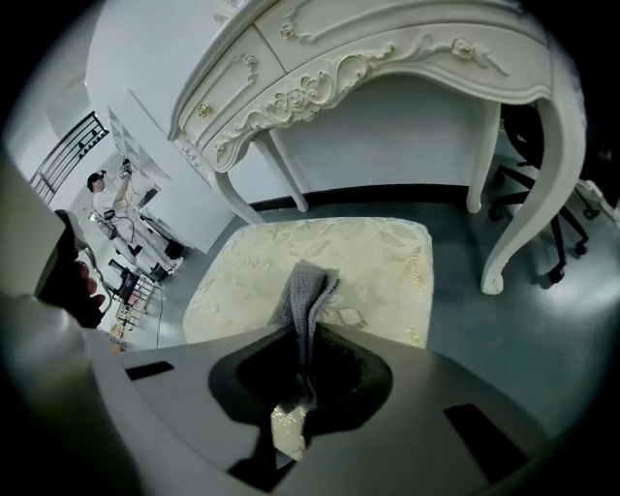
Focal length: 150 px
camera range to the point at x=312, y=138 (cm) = 61
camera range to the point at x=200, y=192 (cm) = 126
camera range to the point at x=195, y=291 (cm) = 118
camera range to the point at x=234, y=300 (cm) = 17
